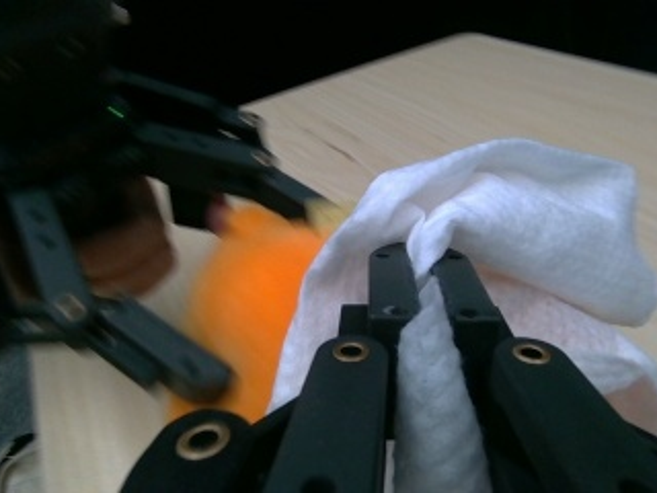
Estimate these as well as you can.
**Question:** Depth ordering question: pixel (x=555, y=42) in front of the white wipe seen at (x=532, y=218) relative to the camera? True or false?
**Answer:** false

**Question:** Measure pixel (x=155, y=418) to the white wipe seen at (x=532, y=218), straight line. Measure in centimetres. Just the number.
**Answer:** 20.4

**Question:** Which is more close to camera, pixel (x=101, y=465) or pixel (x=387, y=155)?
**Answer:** pixel (x=101, y=465)

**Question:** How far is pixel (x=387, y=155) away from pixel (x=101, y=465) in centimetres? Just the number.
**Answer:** 30.1

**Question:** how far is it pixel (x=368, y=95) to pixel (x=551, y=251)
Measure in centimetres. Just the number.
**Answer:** 44.4

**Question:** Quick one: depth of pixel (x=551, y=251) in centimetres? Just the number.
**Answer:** 10.1

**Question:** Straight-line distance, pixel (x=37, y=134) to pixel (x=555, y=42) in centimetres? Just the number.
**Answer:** 159.9

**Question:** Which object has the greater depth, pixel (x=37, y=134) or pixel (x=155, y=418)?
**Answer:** pixel (x=155, y=418)

